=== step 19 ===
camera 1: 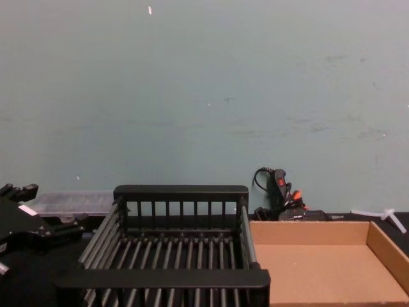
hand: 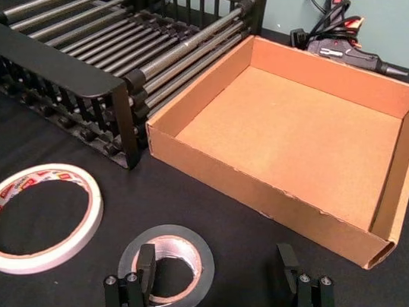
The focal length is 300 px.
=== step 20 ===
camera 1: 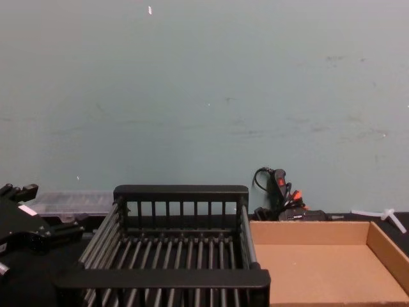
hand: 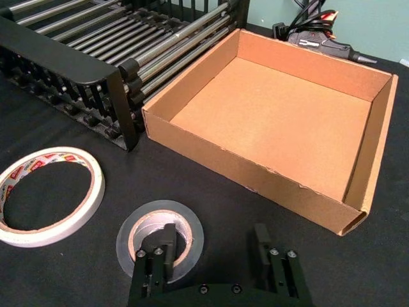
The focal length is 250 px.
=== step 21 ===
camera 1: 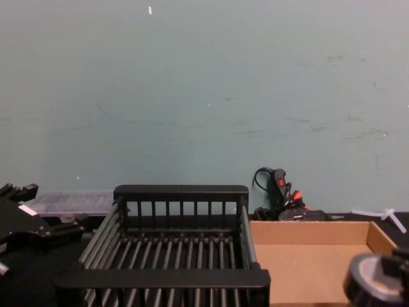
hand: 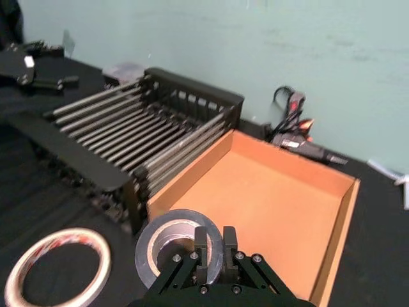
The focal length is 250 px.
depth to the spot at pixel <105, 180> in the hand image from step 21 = 0.245 m.
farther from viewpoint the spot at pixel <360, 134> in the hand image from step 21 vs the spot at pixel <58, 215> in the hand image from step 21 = The spot at pixel <360, 134> in the hand image from step 21.
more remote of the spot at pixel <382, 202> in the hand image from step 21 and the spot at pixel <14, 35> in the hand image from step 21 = The spot at pixel <14, 35> in the hand image from step 21.
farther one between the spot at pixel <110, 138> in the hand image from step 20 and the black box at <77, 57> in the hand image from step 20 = The spot at pixel <110, 138> in the hand image from step 20.
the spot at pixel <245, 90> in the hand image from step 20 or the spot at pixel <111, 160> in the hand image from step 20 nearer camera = The spot at pixel <111, 160> in the hand image from step 20.
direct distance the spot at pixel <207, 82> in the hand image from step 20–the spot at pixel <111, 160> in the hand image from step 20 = 0.156 m.
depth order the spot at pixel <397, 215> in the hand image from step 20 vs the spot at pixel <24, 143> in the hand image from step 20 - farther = The spot at pixel <24, 143> in the hand image from step 20.
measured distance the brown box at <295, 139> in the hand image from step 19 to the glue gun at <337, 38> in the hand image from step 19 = 0.169 m.
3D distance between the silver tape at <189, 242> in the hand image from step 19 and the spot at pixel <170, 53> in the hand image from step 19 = 0.158 m.
